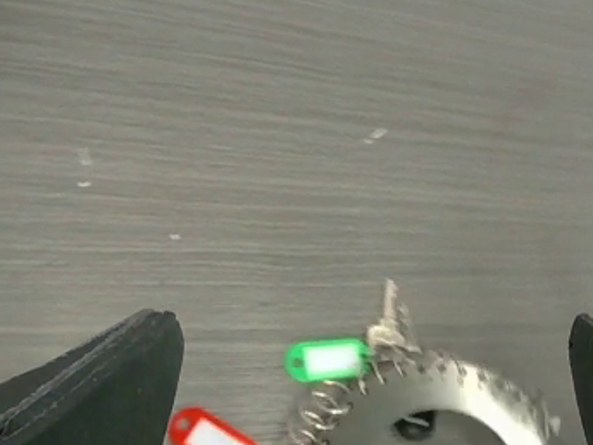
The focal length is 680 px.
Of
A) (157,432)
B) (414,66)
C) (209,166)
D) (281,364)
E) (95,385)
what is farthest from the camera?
(414,66)

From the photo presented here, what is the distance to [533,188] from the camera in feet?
1.592

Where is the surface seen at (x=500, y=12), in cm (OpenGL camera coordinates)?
(17.7, 18.2, -57.3)

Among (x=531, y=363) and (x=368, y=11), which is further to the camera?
(x=368, y=11)

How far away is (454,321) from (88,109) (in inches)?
9.78

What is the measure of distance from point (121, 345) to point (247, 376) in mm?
239

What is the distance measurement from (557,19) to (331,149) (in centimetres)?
29.6

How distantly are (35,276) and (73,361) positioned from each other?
0.252 metres

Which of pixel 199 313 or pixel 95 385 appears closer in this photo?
pixel 95 385

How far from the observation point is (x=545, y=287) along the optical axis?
44.4cm

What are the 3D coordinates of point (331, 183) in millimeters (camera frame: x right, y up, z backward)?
(23, 25, -433)

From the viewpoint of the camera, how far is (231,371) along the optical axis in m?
0.356

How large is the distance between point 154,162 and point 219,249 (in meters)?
0.063

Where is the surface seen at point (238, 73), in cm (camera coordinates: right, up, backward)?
(-3.6, 9.7, -45.3)

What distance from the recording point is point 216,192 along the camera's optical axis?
0.404m

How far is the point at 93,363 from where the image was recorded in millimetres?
116

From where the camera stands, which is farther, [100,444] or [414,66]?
[414,66]

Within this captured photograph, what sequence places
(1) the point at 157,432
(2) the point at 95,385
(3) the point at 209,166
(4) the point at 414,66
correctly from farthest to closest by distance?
(4) the point at 414,66, (3) the point at 209,166, (1) the point at 157,432, (2) the point at 95,385

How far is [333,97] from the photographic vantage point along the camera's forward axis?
0.468m

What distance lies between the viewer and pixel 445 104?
0.499m

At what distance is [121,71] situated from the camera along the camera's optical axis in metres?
0.426

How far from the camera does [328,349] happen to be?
0.374 meters

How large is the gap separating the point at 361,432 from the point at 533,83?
33.5 cm
